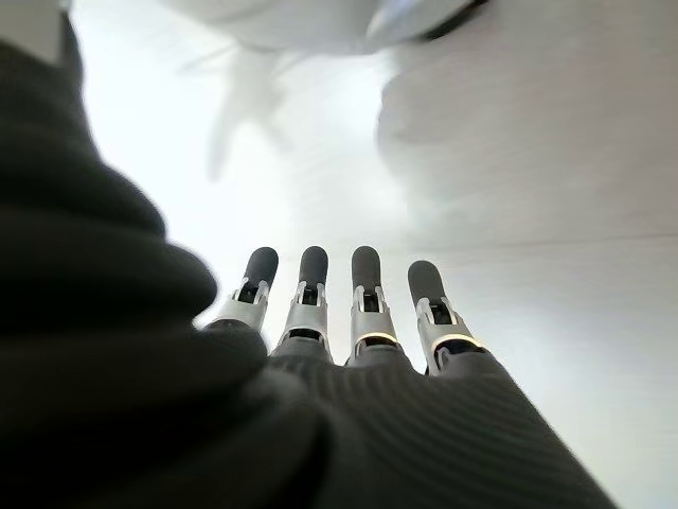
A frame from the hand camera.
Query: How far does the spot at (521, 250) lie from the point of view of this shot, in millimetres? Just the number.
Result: 497
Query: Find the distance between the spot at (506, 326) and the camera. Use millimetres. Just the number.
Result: 532
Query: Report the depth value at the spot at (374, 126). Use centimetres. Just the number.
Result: 51.8
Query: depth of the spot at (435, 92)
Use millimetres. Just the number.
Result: 475
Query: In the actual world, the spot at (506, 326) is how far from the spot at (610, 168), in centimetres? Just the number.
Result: 27.4
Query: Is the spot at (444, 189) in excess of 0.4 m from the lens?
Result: Yes
